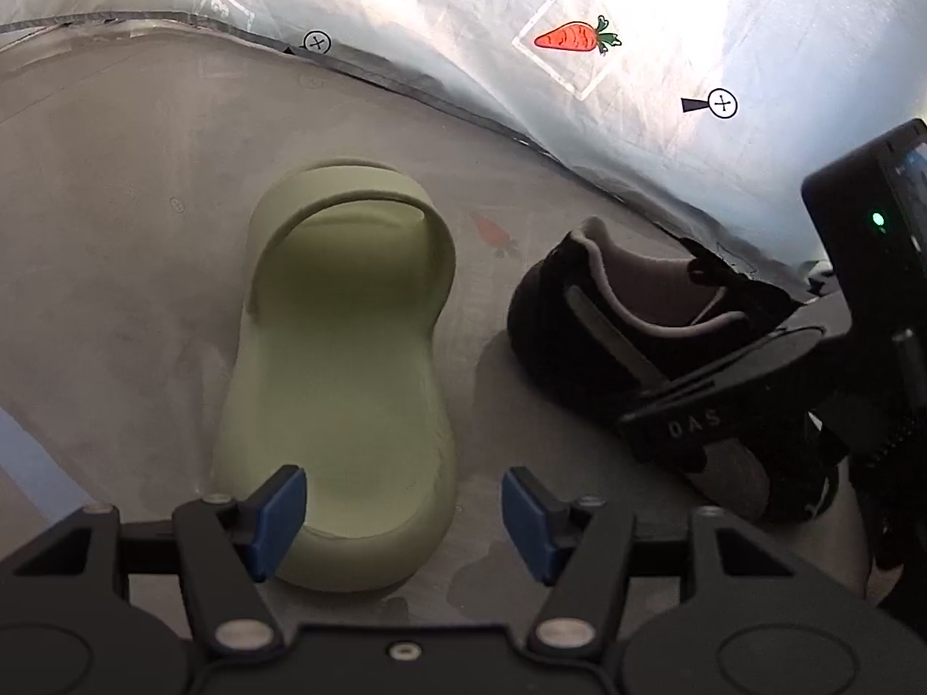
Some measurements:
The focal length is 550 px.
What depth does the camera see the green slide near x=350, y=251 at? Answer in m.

0.280

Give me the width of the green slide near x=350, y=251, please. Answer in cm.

9.1

